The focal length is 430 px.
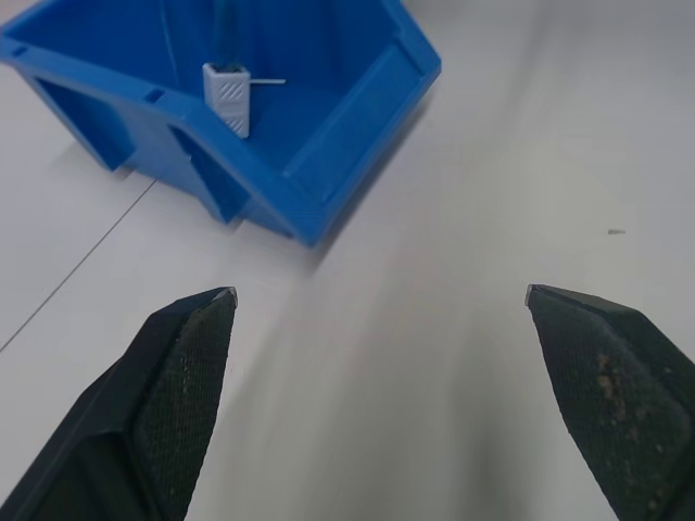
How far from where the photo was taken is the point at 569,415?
8.5 cm

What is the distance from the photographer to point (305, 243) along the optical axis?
190mm

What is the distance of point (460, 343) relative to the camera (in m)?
0.170

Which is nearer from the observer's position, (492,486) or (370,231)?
(492,486)

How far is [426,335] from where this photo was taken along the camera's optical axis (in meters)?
0.177

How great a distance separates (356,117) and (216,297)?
0.452 feet

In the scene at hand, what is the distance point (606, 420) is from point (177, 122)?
16.2 cm

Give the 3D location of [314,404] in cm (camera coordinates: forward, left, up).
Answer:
(17.2, 1.3, -5.7)

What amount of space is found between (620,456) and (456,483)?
0.085 meters

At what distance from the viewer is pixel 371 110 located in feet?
0.676

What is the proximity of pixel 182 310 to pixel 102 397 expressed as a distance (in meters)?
0.023

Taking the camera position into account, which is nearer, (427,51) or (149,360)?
(149,360)

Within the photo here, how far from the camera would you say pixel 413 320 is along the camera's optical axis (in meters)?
0.183

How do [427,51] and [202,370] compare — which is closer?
[202,370]

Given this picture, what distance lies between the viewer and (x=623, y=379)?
2.66 inches

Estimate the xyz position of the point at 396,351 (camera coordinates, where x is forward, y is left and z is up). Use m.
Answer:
(0.177, -0.020, -0.037)

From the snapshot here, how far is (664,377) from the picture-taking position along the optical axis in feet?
0.203

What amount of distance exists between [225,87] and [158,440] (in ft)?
0.723

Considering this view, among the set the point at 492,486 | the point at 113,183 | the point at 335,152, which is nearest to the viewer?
the point at 492,486

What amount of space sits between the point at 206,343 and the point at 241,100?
0.201 metres

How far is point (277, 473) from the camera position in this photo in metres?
0.159

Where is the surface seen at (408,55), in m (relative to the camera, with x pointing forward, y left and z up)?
(0.213, -0.031, 0.103)

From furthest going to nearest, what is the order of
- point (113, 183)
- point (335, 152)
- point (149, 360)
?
point (113, 183), point (335, 152), point (149, 360)
